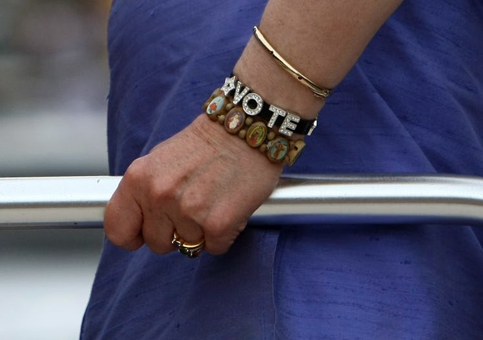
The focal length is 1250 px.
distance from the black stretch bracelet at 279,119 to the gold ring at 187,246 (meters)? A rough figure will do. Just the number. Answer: 0.09
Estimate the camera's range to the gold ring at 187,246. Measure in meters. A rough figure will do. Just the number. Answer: 0.75
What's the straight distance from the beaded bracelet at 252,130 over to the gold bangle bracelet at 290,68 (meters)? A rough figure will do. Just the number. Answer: 0.04
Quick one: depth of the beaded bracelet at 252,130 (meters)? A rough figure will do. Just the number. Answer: 0.73
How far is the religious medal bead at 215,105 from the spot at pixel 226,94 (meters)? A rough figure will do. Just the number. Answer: 0.01
